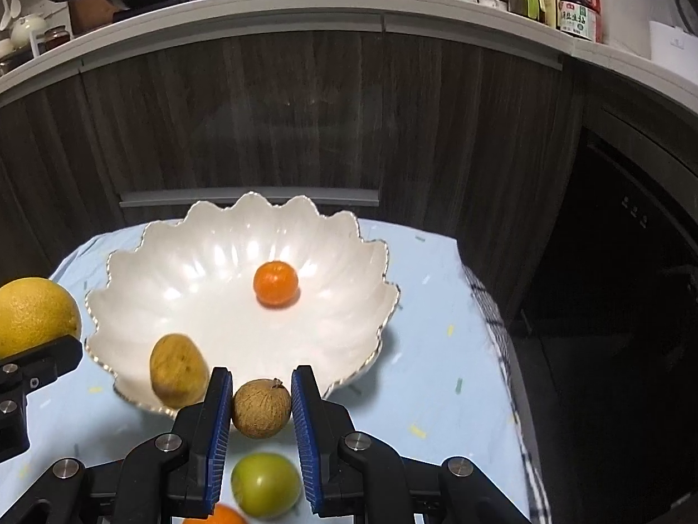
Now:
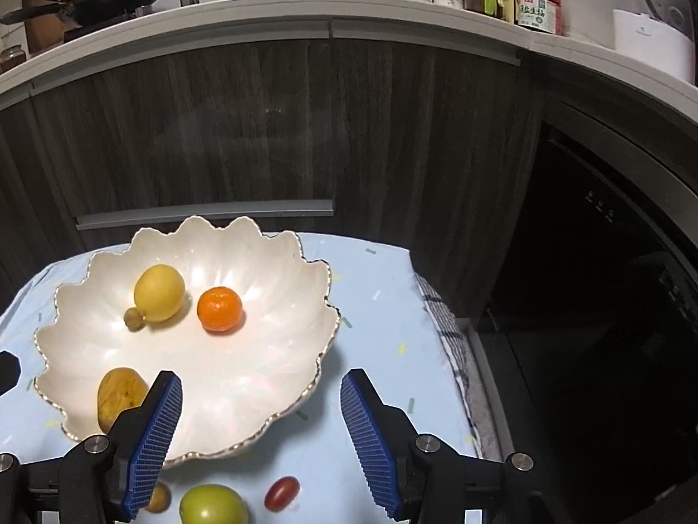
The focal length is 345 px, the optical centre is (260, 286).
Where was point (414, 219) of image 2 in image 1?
[456, 213]
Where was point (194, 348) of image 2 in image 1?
[249, 320]
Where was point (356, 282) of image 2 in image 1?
[406, 267]
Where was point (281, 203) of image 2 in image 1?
[328, 191]
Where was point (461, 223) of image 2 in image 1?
[501, 221]
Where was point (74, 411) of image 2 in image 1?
[127, 374]
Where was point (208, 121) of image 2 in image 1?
[260, 106]
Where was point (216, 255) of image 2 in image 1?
[273, 231]
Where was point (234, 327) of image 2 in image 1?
[289, 300]
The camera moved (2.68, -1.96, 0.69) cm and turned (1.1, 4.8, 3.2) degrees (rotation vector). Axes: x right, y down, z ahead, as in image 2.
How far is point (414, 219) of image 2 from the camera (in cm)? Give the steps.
In image 1: (456, 213)
Lens distortion: too large to triangulate
Estimated depth ≈ 63.6 cm
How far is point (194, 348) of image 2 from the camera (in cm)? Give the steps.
In image 1: (249, 320)
Lens distortion: small
With the camera's turn undone = (249, 320) rotated by (-1.1, -4.8, -3.2) degrees = (222, 328)
Parallax in x = 222 − 194 = 28 px
Pixels from centre = 222 − 260 = -38 px
Depth = (focal length × move right − pixels from centre × move ahead) / parallax = (345 × 2.68 − (-38) × 0.69) / 28 = (924.6 − (-26.22)) / 28 = 950.82 / 28 = 34.0 cm
